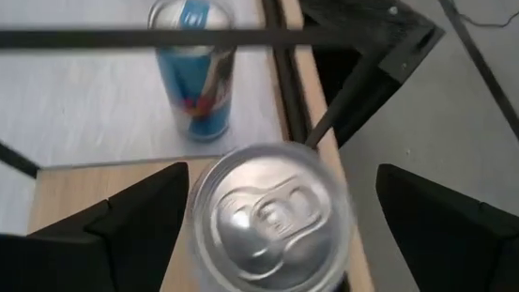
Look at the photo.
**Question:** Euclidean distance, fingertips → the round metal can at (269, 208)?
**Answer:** approx 0.5 in

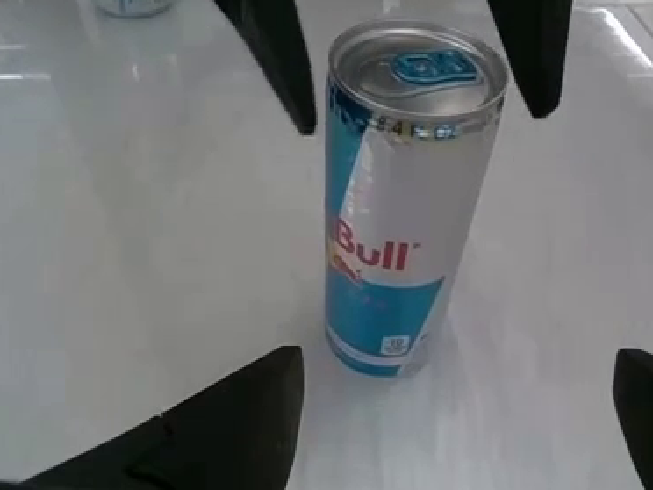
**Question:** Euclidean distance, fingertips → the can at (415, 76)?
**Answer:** approx 3.3 in

